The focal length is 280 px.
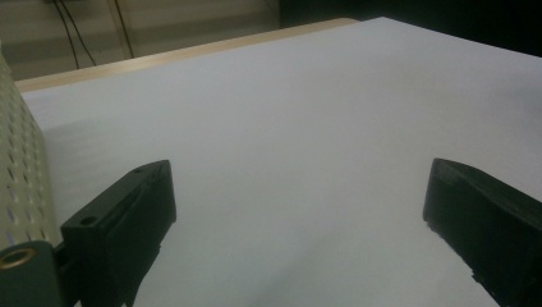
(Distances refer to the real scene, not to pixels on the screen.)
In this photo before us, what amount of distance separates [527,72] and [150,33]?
4.605ft

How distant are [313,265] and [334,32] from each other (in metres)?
0.45

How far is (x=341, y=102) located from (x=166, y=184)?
25.8 centimetres

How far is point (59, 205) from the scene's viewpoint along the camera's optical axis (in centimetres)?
19.1

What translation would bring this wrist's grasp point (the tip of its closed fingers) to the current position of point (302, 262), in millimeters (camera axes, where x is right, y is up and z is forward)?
(9, -57, 50)

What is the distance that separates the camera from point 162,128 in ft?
0.86

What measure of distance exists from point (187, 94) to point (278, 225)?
202 mm

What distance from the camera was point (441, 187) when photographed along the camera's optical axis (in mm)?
84

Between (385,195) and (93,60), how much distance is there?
4.519 feet

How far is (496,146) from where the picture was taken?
0.26 metres

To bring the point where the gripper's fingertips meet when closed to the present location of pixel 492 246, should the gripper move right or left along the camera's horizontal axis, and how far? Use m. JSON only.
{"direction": "right", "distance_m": 0.045}

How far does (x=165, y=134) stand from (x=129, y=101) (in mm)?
79

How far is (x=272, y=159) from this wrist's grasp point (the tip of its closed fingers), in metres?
0.12

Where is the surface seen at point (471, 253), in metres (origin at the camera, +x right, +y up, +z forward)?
(0.054, -0.027, 0.074)

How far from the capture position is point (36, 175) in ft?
0.59

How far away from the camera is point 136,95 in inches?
12.19

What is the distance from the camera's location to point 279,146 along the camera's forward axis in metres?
0.25

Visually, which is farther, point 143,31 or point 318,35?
point 143,31

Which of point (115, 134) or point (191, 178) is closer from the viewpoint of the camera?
point (191, 178)

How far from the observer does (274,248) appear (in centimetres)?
17.1

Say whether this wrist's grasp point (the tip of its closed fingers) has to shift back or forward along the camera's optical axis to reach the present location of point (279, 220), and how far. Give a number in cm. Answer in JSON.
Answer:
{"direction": "forward", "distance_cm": 7.3}

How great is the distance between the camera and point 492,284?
0.223 feet

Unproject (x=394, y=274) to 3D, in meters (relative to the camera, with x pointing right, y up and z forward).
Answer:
(0.072, -0.070, 0.160)

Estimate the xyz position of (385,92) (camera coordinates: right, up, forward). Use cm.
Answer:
(13.7, 7.3, 33.2)

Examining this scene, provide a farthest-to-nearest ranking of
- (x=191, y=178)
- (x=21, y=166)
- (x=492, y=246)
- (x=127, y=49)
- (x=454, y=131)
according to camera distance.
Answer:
(x=127, y=49)
(x=454, y=131)
(x=191, y=178)
(x=21, y=166)
(x=492, y=246)

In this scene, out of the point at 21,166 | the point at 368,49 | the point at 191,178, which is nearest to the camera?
the point at 21,166

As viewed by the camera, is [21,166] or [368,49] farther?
[368,49]
